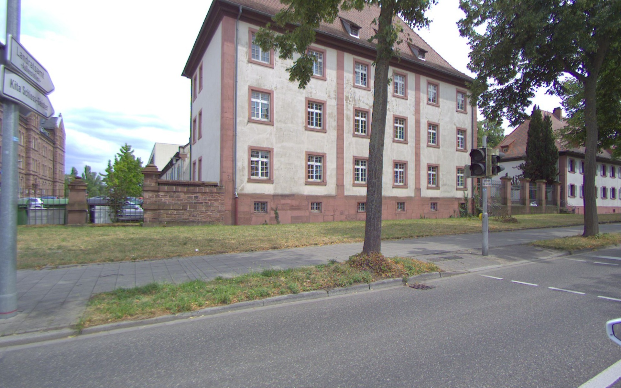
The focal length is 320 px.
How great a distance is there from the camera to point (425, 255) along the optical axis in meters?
8.23

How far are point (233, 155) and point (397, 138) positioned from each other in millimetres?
12902

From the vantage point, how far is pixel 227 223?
14994 millimetres

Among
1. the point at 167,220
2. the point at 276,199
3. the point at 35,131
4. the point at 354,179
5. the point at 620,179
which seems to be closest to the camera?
the point at 167,220

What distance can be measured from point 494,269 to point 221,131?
47.7ft

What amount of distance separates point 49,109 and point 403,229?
39.7ft

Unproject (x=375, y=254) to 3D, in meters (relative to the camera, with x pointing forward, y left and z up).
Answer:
(6.69, -1.33, -1.17)

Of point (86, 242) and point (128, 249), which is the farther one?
point (86, 242)

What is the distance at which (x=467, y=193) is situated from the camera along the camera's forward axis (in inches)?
1130

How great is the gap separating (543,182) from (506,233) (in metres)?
30.3

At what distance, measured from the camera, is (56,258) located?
7.02 m

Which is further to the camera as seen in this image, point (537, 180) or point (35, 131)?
point (35, 131)

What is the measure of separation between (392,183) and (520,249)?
558 inches

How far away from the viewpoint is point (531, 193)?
37388 millimetres

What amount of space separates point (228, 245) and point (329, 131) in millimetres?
13539

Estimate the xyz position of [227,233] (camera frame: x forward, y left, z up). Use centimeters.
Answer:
(1106, 295, -126)

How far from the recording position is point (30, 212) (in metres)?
13.7

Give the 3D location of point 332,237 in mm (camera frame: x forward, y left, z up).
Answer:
(10802, -648, -1348)

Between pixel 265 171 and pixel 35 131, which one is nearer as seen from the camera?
pixel 265 171

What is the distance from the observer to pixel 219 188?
17078mm

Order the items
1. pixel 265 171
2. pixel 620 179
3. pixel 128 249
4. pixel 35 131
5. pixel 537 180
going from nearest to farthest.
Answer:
pixel 128 249
pixel 265 171
pixel 537 180
pixel 620 179
pixel 35 131

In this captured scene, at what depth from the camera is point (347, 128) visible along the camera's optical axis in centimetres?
2190

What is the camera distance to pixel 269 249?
28.9ft
